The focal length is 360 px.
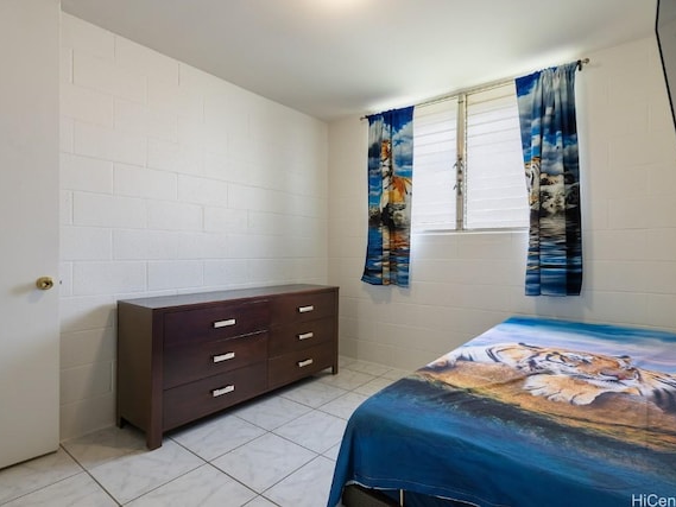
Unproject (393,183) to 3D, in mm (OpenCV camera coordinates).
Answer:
(512, -639, 3276)

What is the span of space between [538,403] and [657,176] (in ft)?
6.22

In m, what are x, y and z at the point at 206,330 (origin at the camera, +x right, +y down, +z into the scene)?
(-0.81, 0.48, 2.26)

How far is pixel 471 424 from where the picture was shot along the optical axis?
106 centimetres

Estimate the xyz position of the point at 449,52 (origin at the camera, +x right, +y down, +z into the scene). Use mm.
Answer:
(761, -1364, 2430)

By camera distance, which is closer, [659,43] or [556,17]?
[659,43]

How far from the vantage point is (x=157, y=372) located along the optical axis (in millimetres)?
2037

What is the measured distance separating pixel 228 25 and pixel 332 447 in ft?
8.36

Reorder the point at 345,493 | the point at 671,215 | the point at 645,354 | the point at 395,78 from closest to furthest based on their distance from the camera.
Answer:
1. the point at 345,493
2. the point at 645,354
3. the point at 671,215
4. the point at 395,78

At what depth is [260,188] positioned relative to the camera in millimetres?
3221

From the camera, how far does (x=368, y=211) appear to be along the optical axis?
11.3 feet

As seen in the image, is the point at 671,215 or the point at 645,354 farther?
the point at 671,215

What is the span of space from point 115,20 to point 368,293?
275 centimetres

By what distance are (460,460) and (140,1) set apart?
260 cm

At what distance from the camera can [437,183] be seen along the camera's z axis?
3134 mm

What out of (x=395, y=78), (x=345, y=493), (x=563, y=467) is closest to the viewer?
(x=563, y=467)

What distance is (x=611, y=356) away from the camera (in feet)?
5.58

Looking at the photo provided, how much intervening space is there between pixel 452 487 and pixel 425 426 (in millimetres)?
161

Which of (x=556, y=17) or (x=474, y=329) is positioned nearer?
(x=556, y=17)

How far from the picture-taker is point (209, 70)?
2.77 meters

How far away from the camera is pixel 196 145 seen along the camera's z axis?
9.02ft

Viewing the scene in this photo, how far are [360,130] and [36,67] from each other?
2462 mm

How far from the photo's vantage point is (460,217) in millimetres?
2992
